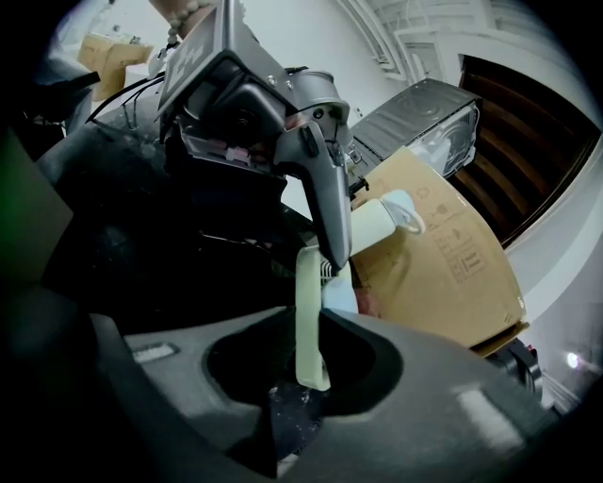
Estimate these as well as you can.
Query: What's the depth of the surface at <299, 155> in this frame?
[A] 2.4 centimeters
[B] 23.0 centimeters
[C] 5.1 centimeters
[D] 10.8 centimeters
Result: D
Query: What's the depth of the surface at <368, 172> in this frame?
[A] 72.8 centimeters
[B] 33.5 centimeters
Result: A
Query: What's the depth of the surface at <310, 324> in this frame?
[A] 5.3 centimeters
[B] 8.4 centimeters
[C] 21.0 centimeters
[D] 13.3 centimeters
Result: B
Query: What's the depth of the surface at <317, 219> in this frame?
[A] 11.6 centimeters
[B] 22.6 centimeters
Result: A
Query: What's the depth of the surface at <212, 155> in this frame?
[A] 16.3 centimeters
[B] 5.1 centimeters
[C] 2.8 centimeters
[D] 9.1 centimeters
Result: D
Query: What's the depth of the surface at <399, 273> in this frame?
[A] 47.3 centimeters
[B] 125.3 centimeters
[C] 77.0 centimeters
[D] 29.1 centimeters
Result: D
